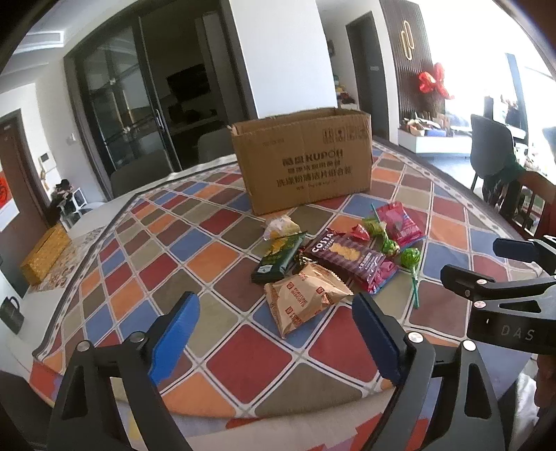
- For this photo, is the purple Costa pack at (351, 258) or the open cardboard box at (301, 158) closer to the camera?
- the purple Costa pack
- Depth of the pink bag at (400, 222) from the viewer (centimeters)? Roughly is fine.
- Roughly 25cm.
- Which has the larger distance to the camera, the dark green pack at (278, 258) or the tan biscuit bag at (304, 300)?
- The dark green pack, I'd say.
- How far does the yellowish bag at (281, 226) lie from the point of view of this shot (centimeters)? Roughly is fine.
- Depth: 29cm.
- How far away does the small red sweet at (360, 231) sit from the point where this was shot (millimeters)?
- Somewhere near 264mm.
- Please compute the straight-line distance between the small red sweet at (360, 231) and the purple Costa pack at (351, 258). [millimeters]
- About 55mm.
